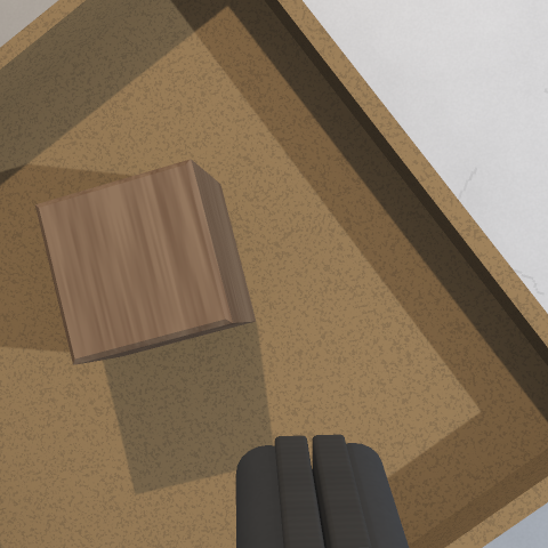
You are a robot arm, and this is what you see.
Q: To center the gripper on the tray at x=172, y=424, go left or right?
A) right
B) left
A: B
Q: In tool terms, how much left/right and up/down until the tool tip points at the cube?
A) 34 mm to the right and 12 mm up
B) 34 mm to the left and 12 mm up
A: B
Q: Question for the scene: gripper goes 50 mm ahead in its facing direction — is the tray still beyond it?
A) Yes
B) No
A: A
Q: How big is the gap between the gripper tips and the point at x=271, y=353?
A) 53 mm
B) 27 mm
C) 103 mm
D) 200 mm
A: C
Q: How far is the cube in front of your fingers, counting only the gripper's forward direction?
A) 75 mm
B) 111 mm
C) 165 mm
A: A
